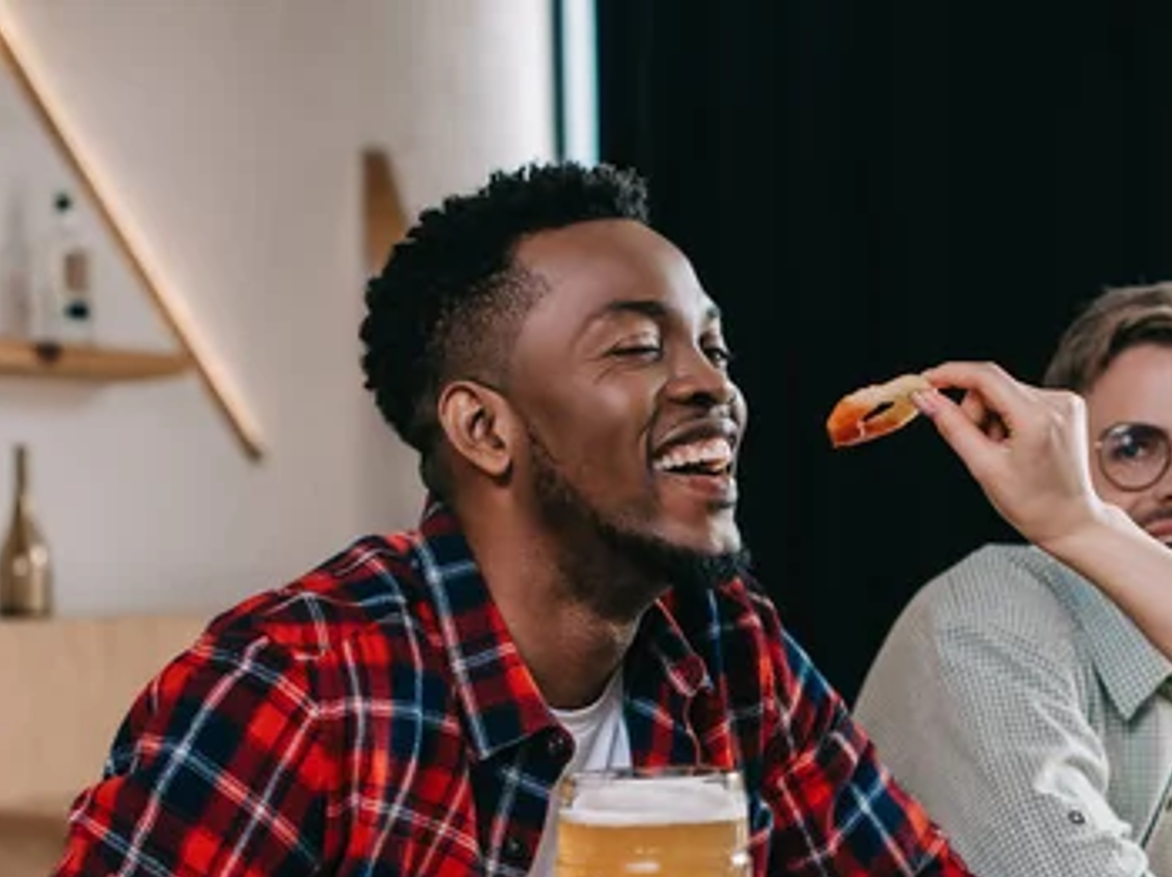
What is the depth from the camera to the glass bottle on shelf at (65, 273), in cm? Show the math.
Edges: (68, 190), (68, 339)
Real size parallel to the image plane: about 30.4 cm
Apparent size = 339 - 190 = 149 px
Focal length: about 2200 px
Depth = focal length * real size / apparent size = 2200 * 30.4 / 149 = 448.9 cm
